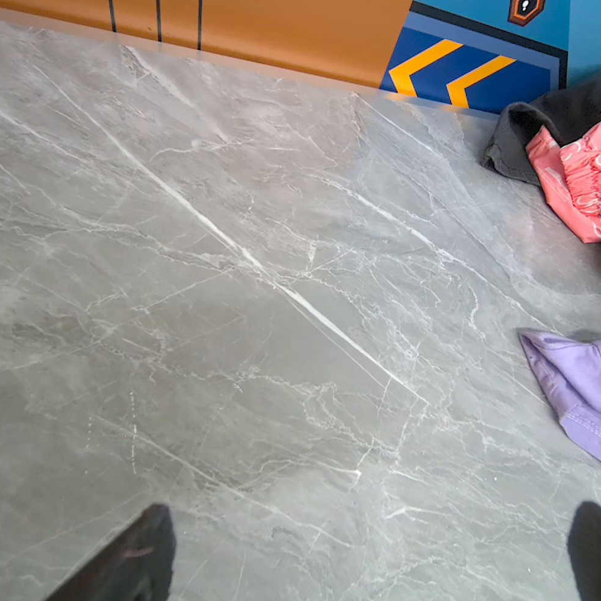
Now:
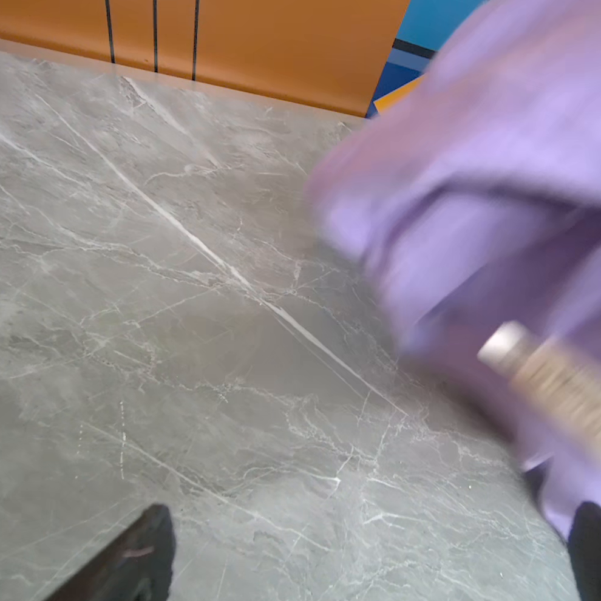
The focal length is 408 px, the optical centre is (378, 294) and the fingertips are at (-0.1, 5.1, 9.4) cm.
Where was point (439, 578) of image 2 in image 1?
[465, 574]
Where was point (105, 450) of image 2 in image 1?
[115, 443]
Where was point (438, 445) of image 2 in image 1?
[462, 435]
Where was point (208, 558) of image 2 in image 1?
[225, 555]
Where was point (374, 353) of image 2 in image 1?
[393, 339]
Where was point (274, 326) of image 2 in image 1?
[289, 311]
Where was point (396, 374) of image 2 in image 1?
[416, 361]
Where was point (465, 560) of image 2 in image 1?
[492, 555]
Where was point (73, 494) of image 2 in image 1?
[83, 490]
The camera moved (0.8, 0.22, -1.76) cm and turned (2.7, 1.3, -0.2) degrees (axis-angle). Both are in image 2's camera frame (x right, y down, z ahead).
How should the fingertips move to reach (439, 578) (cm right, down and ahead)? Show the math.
Same point in image 1: (465, 574)
Lens distortion: small
Corrected for the turn = (465, 574) rotated by (-2.7, -1.3, 0.2) degrees = (457, 602)
Parallax in y = 602 - 578 = 24 px
Pixels from centre = 602 - 294 = 308 px
Depth = (focal length · move down - pixels from centre · move ahead) / parallax = (408 · 0.22 - 308 · (-1.76)) / 24 = (89.76 - (-542.08)) / 24 = 631.84 / 24 = 26.3 cm
Right of the camera ≈ 4.0 cm
Down from the camera ≈ 17.1 cm
From the fingertips = (right, down, depth) - fingertips = (4.0, 17.1, 26.3) - (-0.1, 5.1, 9.4) = (4.1, 12.0, 16.9) cm
Between the fingers? no
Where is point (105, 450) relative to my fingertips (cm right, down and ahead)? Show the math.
Same point in image 1: (115, 443)
Lens distortion: small
Corrected for the turn = (115, 443) rotated by (-2.7, -1.3, 0.2) degrees = (96, 467)
Parallax in y = 467 - 450 = 17 px
Pixels from centre = 467 - 294 = 173 px
Depth = (focal length · move down - pixels from centre · move ahead) / parallax = (408 · 0.22 - 173 · (-1.76)) / 17 = (89.76 - (-304.48)) / 17 = 394.24 / 17 = 23.2 cm
Right of the camera ≈ -15.5 cm
Down from the camera ≈ 8.3 cm
From the fingertips = (right, down, depth) - fingertips = (-15.5, 8.3, 23.2) - (-0.1, 5.1, 9.4) = (-15.4, 3.2, 13.8) cm
Between the fingers? no
